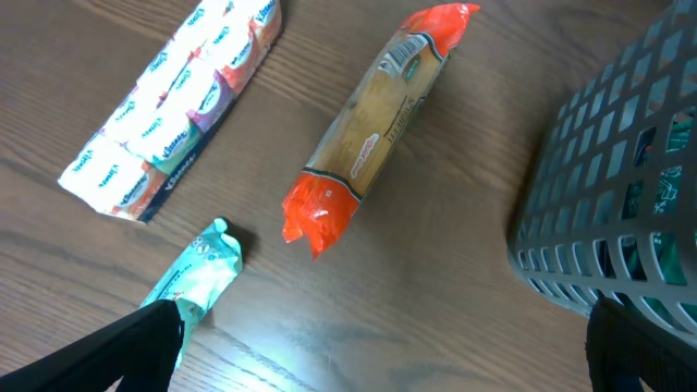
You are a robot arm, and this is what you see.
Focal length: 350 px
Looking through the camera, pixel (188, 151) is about 34.3 centimeters away.
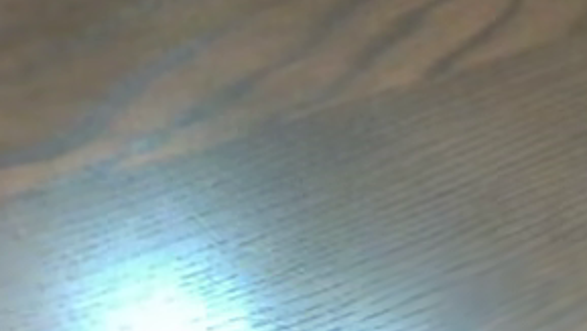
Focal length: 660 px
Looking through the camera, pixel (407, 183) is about 29.3 centimeters away.
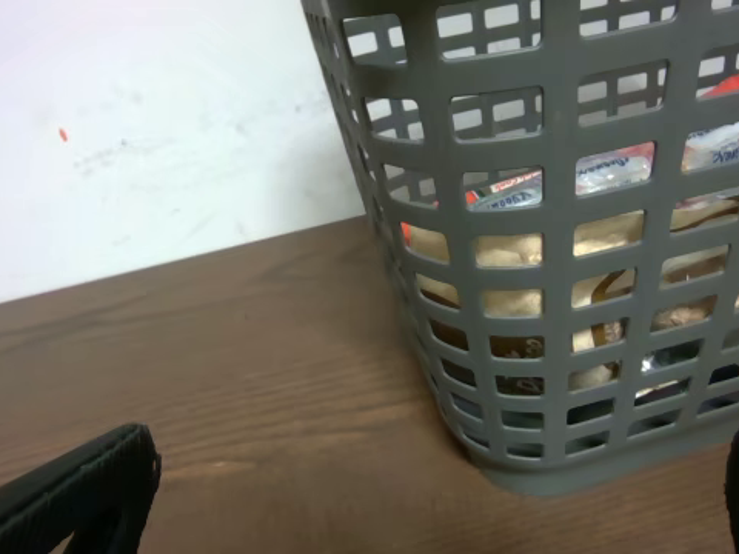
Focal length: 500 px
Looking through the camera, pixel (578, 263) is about 16.1 centimeters away.
